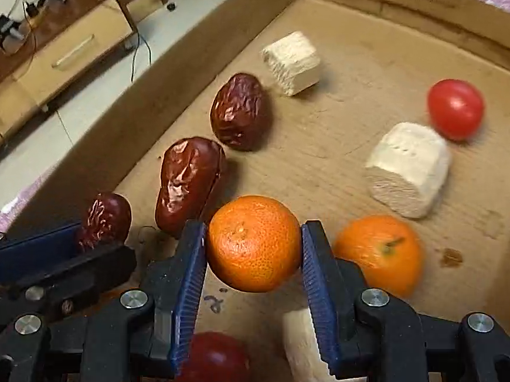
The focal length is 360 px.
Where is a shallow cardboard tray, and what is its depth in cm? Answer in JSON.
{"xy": [386, 34], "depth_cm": 22.3}
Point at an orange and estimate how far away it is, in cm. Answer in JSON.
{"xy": [252, 251], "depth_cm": 10.7}
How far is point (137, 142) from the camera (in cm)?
19.9
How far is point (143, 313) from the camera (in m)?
0.07
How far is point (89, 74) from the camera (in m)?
1.64
